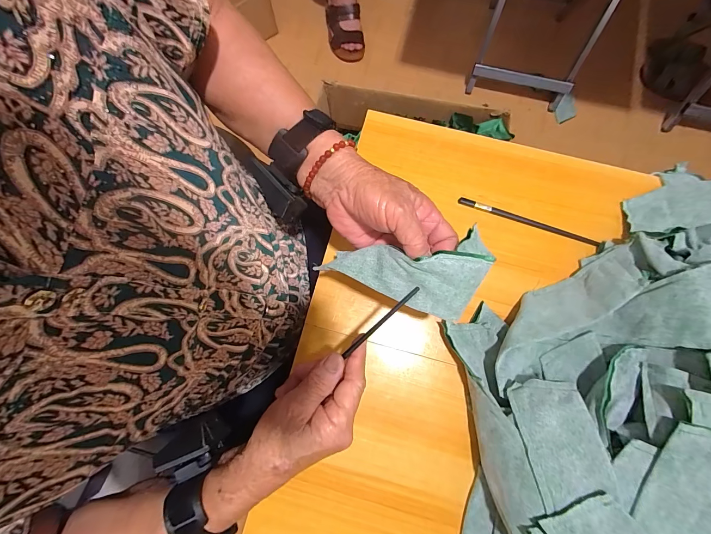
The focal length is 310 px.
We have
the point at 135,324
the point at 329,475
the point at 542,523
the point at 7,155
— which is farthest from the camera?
the point at 329,475

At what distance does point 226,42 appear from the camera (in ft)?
0.876

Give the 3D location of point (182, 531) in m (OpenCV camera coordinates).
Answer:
(-0.139, 0.211, 0.252)

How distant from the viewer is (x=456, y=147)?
41.3 cm

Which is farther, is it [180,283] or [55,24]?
[180,283]

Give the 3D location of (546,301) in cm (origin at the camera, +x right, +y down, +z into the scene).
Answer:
(21.9, 4.0, 36.1)

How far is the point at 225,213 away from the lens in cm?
24.6

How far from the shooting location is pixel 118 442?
233 mm

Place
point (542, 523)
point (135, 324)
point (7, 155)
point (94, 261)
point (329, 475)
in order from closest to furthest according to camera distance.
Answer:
point (7, 155) < point (94, 261) < point (135, 324) < point (542, 523) < point (329, 475)

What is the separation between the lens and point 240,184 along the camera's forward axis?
0.270 meters

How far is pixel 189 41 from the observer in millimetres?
235

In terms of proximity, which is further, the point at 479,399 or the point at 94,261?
the point at 479,399

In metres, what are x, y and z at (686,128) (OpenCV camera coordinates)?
(1.039, -0.434, 0.987)

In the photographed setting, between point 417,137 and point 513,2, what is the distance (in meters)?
1.050

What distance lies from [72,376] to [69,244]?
79 mm

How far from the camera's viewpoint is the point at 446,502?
1.106ft

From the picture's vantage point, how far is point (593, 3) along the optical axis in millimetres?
933

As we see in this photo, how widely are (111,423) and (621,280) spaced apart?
18.81 inches

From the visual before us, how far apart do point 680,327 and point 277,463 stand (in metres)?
0.383

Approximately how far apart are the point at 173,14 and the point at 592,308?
45.5 centimetres

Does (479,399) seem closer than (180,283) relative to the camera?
No

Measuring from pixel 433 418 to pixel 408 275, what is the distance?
184mm

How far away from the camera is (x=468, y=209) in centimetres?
39.7
